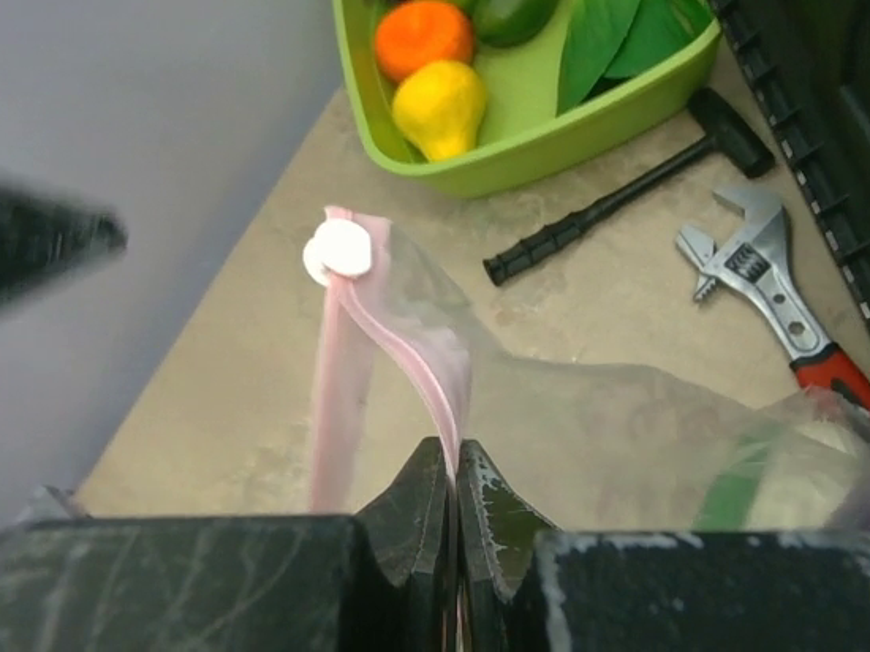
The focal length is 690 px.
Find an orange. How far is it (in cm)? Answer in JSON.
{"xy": [424, 34], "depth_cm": 56.0}
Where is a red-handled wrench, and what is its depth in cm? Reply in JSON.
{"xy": [745, 265], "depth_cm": 42.3}
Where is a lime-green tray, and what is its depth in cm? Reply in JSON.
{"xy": [537, 141], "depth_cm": 44.9}
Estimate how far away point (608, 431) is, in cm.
42.9
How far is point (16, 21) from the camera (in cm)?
46.5
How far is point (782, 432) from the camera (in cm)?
37.9
